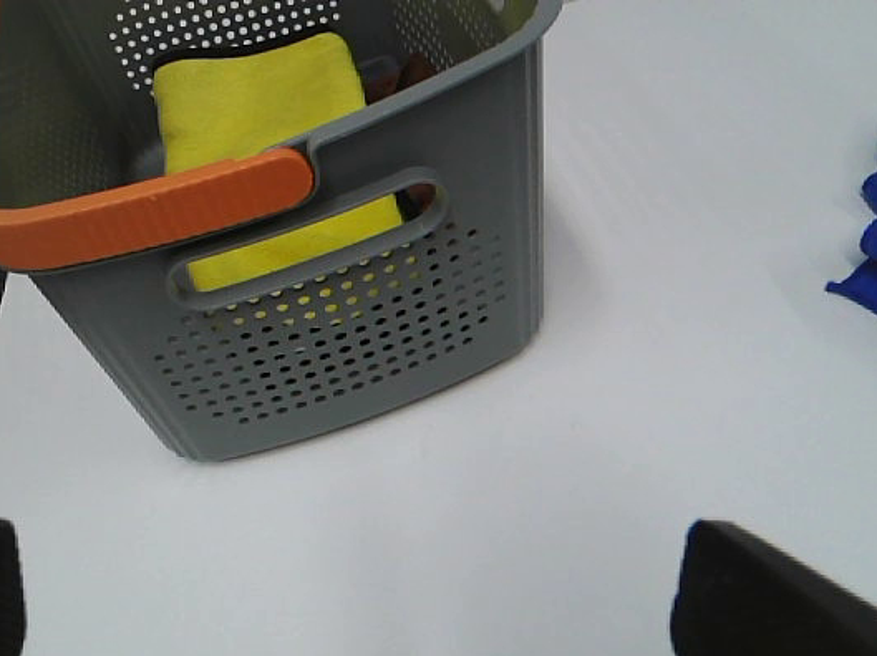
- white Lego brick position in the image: not in this picture
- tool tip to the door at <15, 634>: door not found
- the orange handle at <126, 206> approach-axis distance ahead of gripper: 18.6 cm
